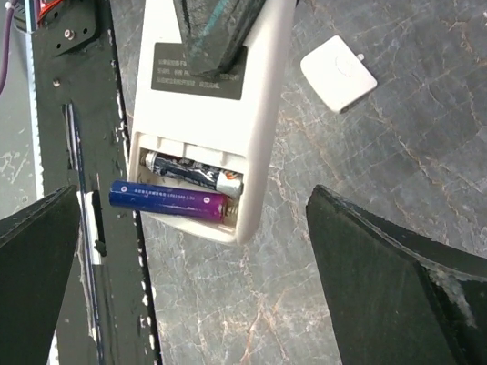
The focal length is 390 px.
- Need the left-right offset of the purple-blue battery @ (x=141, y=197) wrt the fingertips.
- Left by 1.9 cm
